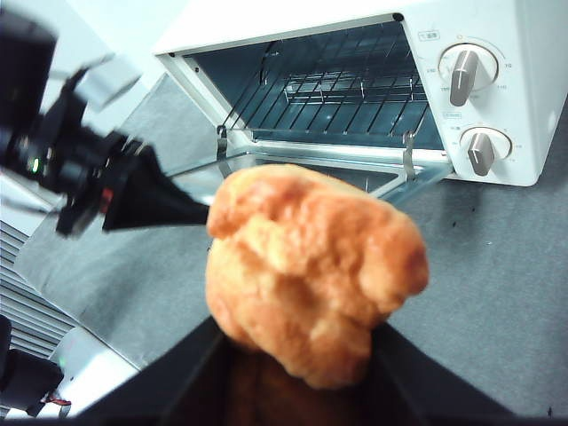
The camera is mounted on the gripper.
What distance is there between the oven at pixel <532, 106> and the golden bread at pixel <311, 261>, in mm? 261 mm.
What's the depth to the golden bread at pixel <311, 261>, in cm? 7.9 cm.
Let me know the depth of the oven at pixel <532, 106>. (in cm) 27.0 cm.
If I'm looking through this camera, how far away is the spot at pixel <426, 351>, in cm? 32.0 cm.
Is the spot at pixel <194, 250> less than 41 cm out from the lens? No.
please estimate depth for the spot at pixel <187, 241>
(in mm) 552 mm.
